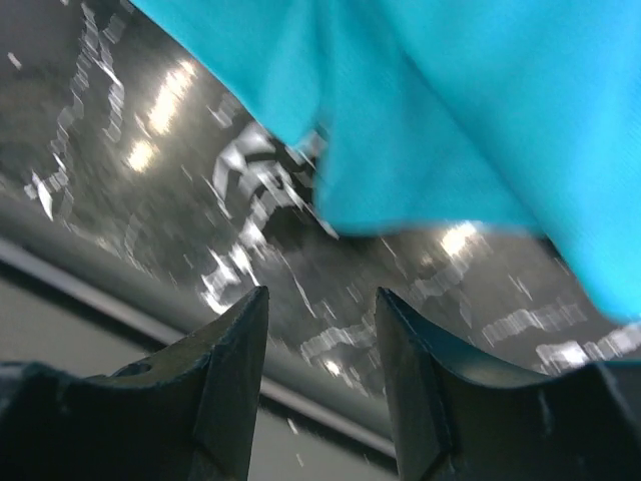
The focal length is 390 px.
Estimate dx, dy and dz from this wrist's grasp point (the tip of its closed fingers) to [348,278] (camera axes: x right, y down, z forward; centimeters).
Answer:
(1.2, -0.5, 2.2)

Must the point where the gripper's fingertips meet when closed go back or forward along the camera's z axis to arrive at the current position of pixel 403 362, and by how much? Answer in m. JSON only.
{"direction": "back", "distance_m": 0.053}

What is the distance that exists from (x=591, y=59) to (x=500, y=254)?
8.2 cm

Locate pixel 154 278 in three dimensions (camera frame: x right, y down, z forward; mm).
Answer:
(-76, 15, 174)

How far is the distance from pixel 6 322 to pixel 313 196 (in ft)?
0.529

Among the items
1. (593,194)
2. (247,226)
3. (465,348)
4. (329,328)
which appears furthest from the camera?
(329,328)

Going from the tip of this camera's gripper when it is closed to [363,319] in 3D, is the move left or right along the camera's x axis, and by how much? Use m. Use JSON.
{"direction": "right", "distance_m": 0.020}

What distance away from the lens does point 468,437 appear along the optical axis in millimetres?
57

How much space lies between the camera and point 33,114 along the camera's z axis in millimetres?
143

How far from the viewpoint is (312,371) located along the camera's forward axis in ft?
0.644

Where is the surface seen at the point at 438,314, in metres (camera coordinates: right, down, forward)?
(0.052, 0.032, 0.178)

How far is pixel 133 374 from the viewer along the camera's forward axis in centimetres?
7.0

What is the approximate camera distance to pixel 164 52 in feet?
0.434

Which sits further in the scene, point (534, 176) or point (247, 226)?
point (247, 226)

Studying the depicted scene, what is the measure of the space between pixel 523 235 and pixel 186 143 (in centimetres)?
13.8

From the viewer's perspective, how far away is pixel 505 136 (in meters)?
0.115

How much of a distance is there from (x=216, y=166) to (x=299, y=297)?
6.7 centimetres

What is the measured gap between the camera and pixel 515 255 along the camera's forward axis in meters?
0.164

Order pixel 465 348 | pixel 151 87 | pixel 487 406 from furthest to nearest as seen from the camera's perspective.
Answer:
pixel 151 87, pixel 465 348, pixel 487 406

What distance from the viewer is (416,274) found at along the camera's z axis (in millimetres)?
169

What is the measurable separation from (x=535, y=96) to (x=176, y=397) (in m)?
0.113

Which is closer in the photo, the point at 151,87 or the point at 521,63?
the point at 521,63

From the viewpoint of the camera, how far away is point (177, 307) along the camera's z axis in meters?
0.181

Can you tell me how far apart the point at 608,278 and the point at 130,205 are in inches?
6.92

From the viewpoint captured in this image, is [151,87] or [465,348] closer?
[465,348]

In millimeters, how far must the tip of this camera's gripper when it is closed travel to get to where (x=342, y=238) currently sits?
27

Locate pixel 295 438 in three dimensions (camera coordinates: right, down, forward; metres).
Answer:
(-0.016, 0.108, 0.219)
